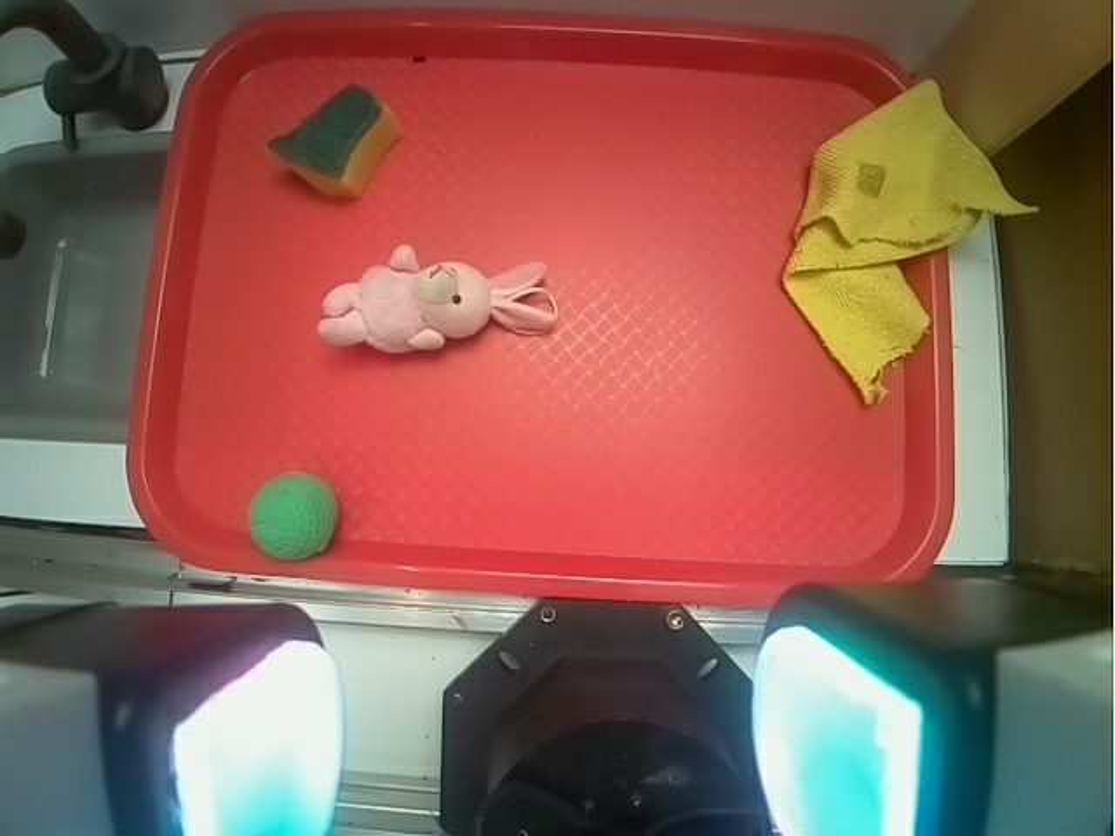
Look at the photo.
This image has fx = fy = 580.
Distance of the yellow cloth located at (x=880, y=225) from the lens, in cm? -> Approximately 29.0 cm.
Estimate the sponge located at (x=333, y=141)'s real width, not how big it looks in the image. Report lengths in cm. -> About 5.6 cm.
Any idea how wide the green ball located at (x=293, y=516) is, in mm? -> Probably around 40 mm.
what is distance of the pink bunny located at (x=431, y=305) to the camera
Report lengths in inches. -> 10.4 in, roughly.
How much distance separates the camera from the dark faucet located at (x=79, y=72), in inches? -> Estimated at 11.4 in.
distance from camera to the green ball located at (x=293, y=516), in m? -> 0.259 m.
